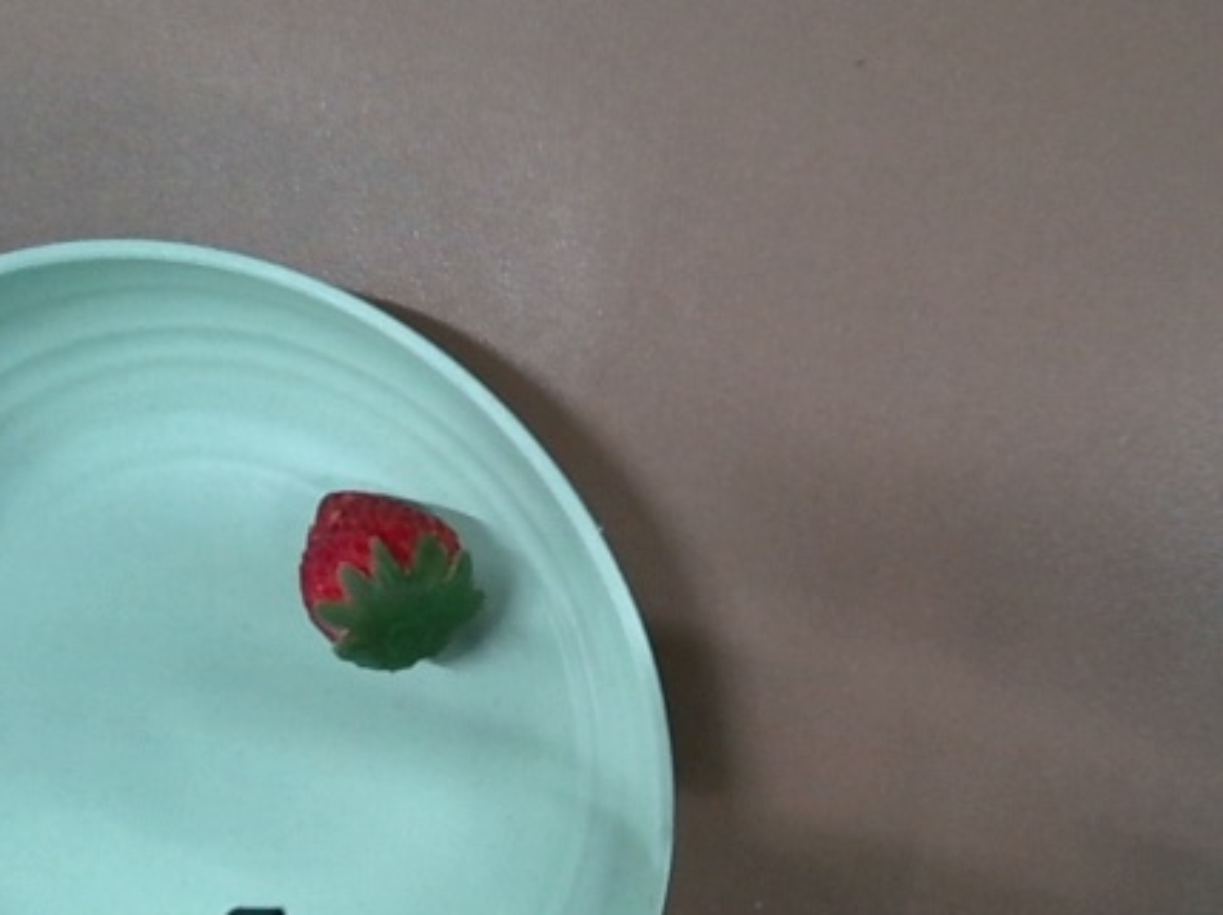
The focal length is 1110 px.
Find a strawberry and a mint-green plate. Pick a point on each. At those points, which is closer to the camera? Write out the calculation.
Strawberry: at (386, 571), depth ≈ 19.2 cm
Mint-green plate: at (64, 728), depth ≈ 23.3 cm
Comparison: 19.2 < 23.3
Closer: strawberry
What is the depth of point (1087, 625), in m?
0.213
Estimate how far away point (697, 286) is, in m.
0.210
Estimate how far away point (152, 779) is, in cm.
23.3
